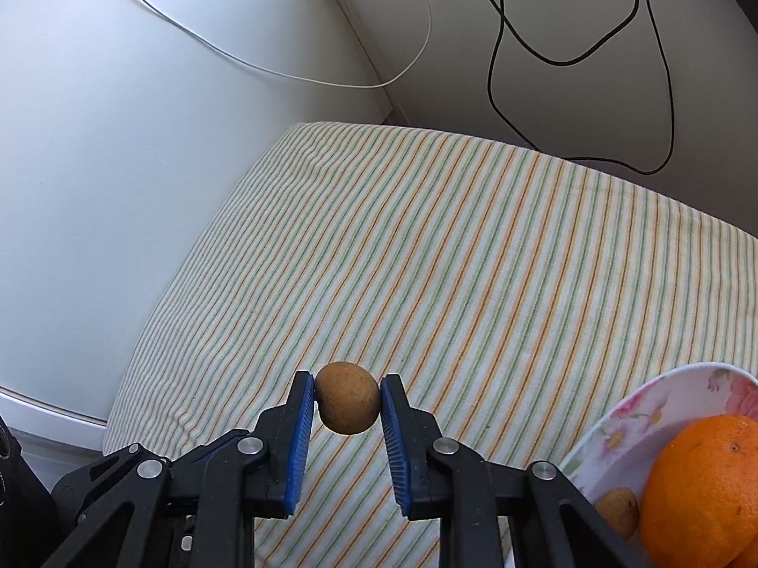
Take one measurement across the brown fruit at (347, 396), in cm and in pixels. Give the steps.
Real size ≈ 2.7 cm
Edges: (340, 361), (356, 433)
Apparent size = √((356 - 340)² + (433 - 361)²) = 74 px
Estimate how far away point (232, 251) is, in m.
0.287
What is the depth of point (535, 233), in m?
0.169
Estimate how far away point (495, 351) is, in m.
0.157
